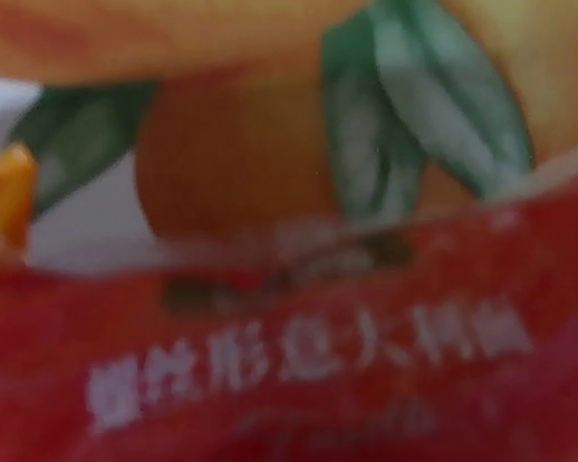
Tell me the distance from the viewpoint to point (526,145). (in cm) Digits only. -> 38.8
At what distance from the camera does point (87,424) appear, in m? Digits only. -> 0.121
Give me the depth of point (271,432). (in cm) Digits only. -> 11.6
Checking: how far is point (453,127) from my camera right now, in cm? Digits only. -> 37.2
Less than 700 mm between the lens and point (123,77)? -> yes
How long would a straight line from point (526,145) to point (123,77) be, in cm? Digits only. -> 21.3
